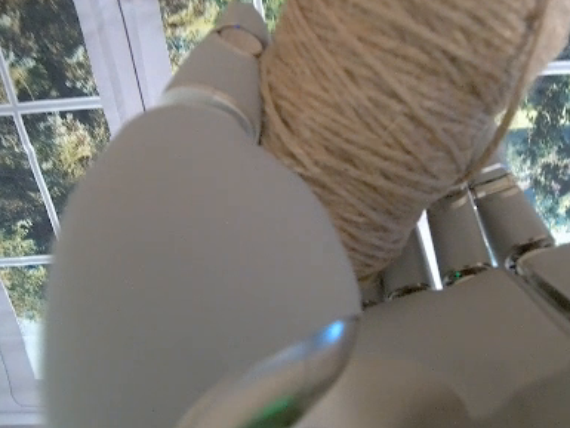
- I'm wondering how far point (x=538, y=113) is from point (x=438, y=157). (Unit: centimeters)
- ~40.3 cm
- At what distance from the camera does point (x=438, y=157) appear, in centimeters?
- ~7.4 cm
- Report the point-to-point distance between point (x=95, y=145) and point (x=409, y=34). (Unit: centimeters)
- ~51.6 cm
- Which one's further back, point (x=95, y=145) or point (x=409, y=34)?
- point (x=95, y=145)
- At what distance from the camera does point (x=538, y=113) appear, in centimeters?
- ~35.2 cm
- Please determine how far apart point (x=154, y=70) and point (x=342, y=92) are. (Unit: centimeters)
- ~43.4 cm
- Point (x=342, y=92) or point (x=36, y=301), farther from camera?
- point (x=36, y=301)
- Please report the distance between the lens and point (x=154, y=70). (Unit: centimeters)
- ~44.7 cm
